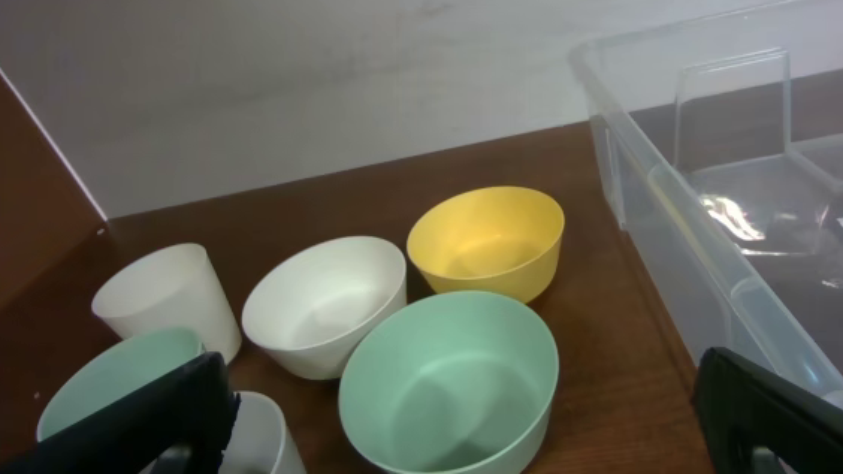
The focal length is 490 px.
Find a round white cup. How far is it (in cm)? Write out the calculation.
Pixel: (329, 293)
Opposite edges: (274, 357), (381, 240)
Size in the image = √((381 − 274)² + (357 − 240)²) = 159 px
Real size ≈ 11.6 cm
Depth = focal length × real size / size in the image = 490 × 11.6 / 159 = 35.7 cm
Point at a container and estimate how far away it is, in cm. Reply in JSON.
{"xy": [769, 106], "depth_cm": 43.3}
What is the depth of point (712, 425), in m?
0.090
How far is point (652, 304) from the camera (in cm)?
33.2
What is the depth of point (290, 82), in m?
0.592
